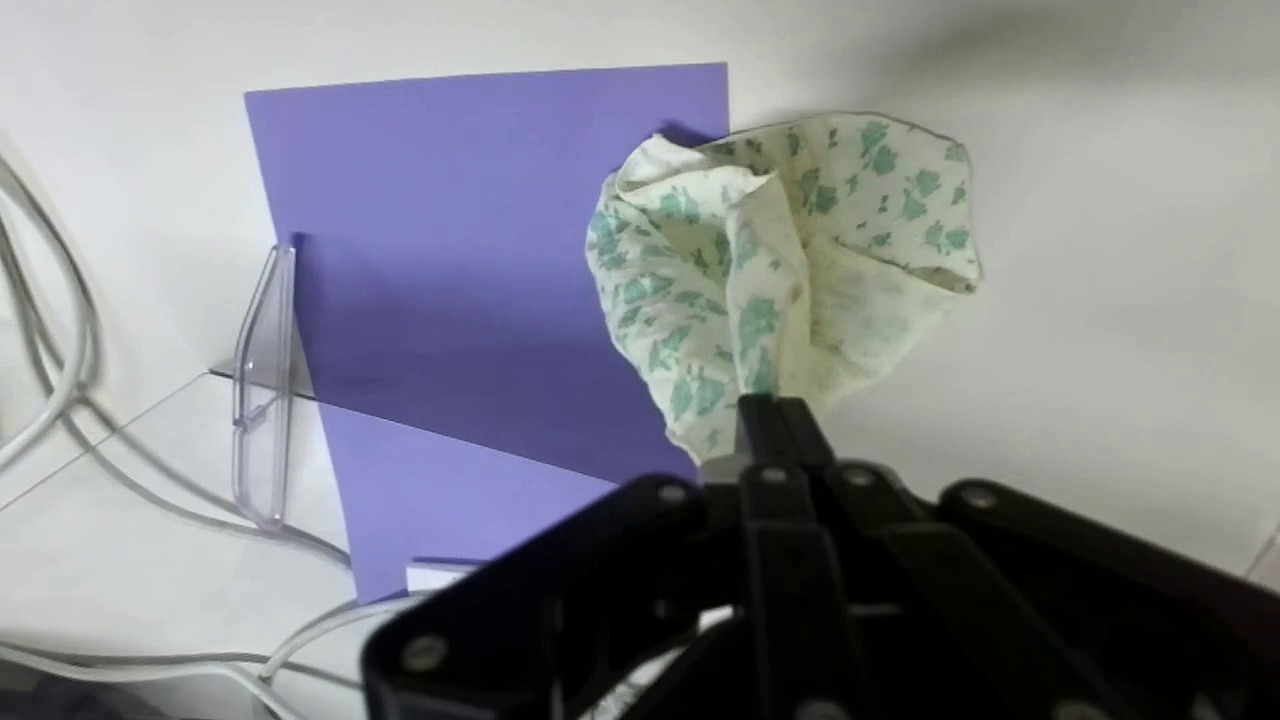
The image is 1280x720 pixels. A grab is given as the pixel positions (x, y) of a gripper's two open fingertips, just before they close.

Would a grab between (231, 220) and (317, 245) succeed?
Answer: No

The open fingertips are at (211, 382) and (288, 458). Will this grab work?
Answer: Yes

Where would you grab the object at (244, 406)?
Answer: [[210, 386], [291, 409]]

